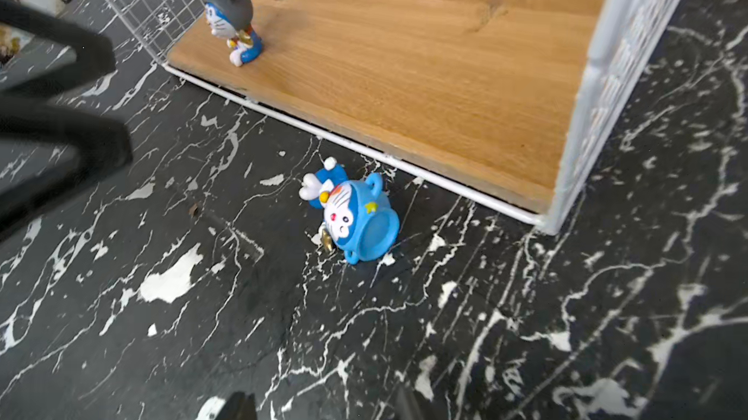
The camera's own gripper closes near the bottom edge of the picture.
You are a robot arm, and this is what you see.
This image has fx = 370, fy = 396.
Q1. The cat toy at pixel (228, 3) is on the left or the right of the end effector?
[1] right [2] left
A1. [2]

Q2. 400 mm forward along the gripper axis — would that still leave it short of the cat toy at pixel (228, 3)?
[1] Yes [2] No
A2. [2]

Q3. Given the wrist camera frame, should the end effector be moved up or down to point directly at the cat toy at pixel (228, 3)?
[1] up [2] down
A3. [1]

